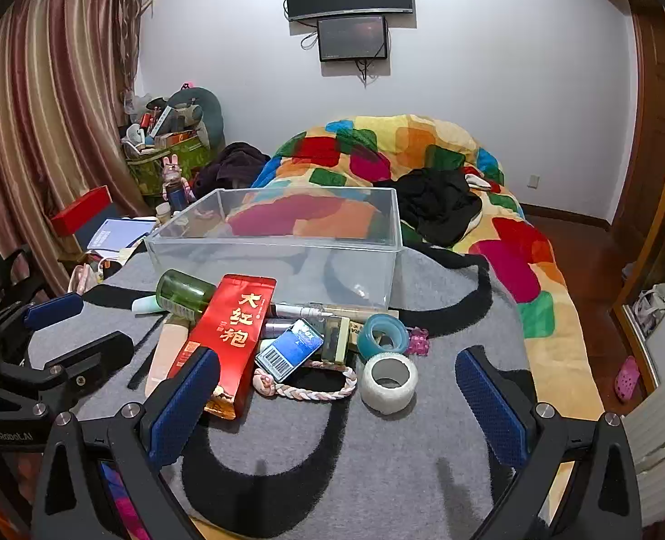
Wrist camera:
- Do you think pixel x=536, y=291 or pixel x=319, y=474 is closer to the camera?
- Pixel x=319, y=474
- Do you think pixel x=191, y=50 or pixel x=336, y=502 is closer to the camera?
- Pixel x=336, y=502
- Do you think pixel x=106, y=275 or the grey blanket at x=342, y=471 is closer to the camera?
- The grey blanket at x=342, y=471
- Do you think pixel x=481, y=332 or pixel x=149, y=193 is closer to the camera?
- Pixel x=481, y=332
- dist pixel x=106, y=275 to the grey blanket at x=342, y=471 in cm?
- About 78.6 cm
